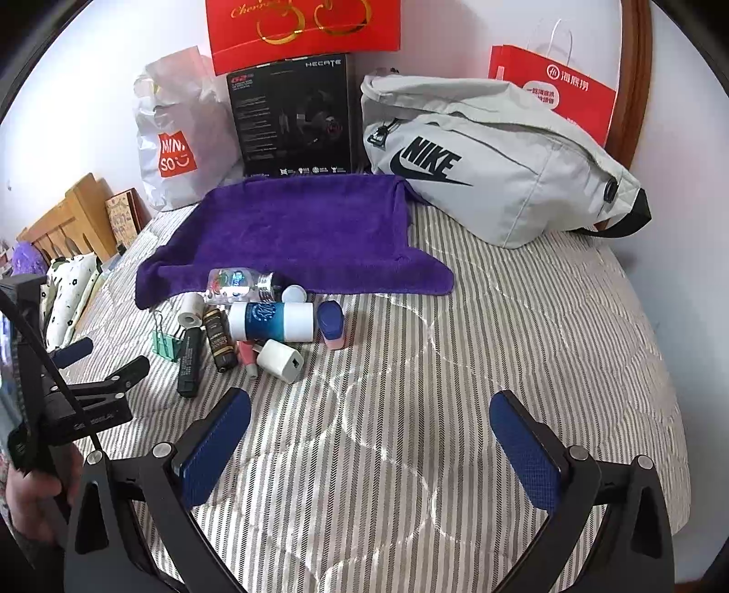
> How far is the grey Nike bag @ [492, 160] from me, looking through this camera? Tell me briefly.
Looks like 26.9cm.
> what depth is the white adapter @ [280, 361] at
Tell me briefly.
Maybe 21.6cm.
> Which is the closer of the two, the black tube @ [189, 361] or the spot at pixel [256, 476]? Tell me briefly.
The spot at pixel [256, 476] sits closer.
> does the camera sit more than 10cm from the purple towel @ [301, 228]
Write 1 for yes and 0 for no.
1
